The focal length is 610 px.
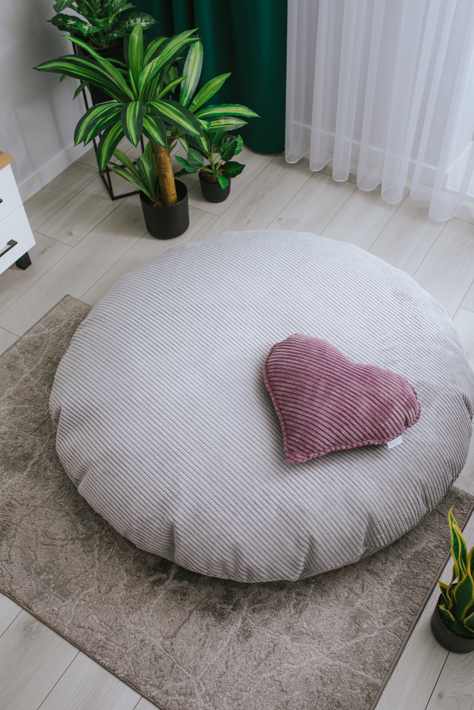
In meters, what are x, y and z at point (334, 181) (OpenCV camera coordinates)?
(0.42, -0.74, 2.60)

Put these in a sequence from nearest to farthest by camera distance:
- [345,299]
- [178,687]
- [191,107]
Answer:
[178,687] < [345,299] < [191,107]

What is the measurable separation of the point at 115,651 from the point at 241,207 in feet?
5.64

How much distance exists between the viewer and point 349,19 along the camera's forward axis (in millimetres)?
2128

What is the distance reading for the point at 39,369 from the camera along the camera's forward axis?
6.67 ft

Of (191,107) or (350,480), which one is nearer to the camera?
(350,480)

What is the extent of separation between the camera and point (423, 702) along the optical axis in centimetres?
139

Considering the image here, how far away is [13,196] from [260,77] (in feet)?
3.63

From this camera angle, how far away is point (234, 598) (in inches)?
60.7

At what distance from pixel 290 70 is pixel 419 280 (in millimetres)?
976

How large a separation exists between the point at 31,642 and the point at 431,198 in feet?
6.74

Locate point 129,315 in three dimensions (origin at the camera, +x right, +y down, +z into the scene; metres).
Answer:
(-0.31, -0.11, 1.77)

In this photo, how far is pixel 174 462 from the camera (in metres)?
1.48

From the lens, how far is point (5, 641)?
59.7 inches

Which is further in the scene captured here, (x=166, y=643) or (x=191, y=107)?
(x=191, y=107)

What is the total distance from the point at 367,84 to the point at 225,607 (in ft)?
6.08

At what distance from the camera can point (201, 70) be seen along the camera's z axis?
86.1 inches

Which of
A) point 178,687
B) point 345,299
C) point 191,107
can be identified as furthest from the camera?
point 191,107

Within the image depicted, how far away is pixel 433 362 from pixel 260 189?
4.16 ft

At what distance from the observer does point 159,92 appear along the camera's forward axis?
202cm

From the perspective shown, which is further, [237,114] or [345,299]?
[237,114]

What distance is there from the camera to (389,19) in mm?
2133

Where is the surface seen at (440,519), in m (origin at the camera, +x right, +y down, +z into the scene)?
(0.56, 0.45, 1.65)
